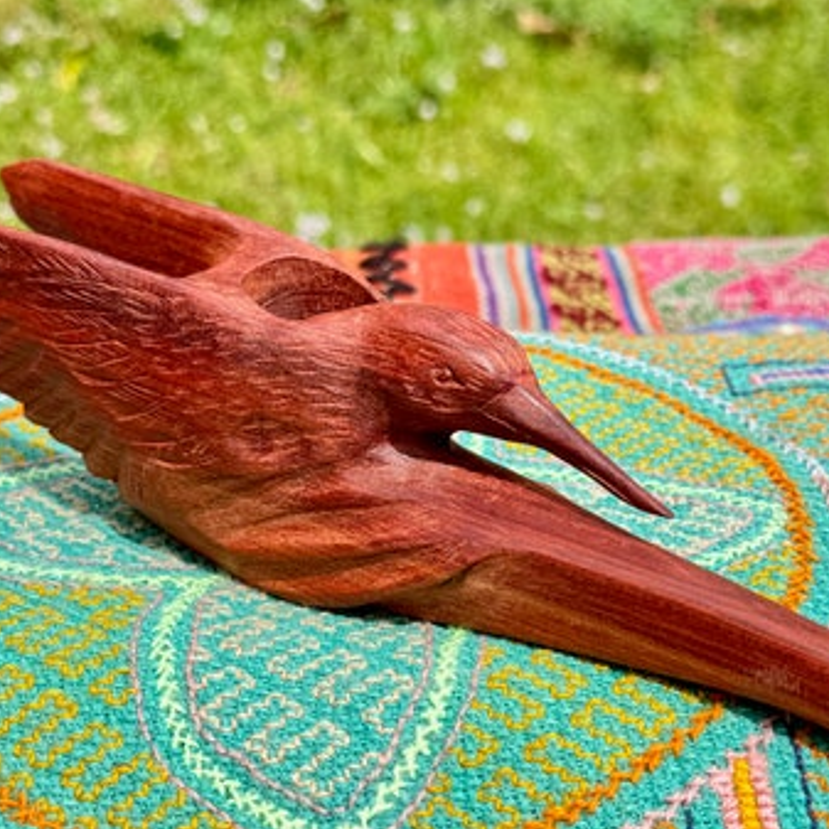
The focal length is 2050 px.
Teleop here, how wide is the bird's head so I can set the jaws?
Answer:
16 mm.
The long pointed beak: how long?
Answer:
28 mm.
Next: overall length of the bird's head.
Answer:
46 mm.
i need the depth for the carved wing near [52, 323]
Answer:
282 mm.
